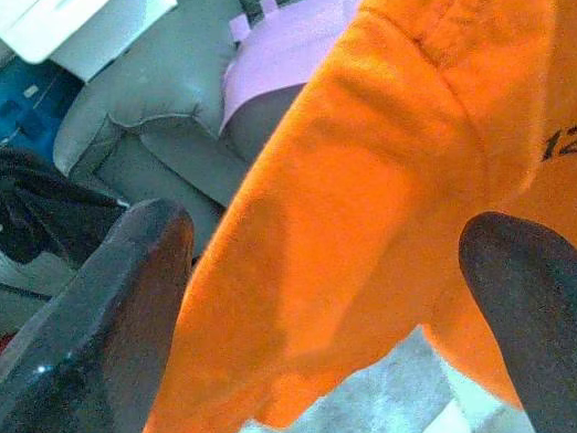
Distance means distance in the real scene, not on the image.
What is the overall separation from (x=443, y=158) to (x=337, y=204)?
0.029 m

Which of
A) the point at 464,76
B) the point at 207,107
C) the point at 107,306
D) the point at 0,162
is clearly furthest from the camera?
the point at 207,107

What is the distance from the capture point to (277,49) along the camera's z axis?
0.910 metres

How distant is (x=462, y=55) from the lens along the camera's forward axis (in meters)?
0.101

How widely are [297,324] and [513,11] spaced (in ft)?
0.327

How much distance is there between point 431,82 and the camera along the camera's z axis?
102mm

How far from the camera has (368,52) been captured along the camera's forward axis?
0.100 meters

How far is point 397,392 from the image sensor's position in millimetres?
836

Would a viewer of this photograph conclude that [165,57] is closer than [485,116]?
No

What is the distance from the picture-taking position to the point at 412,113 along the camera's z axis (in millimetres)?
104

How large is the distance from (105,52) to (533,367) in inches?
44.79

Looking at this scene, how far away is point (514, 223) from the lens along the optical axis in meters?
0.089

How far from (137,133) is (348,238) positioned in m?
0.860

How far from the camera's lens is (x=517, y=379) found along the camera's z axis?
83 mm

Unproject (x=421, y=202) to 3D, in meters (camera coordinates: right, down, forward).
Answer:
(0.036, -0.004, 0.121)

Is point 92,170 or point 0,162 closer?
point 0,162

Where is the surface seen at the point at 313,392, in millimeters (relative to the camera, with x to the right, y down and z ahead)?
(10, 72, 183)

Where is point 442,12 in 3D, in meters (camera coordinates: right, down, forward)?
(0.034, -0.045, 0.096)

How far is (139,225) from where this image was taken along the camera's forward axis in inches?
3.37

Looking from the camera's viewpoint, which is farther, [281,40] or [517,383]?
[281,40]

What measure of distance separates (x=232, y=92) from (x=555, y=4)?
32.20 inches

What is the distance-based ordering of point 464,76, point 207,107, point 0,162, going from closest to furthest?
point 464,76, point 0,162, point 207,107

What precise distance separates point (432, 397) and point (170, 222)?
0.831 meters
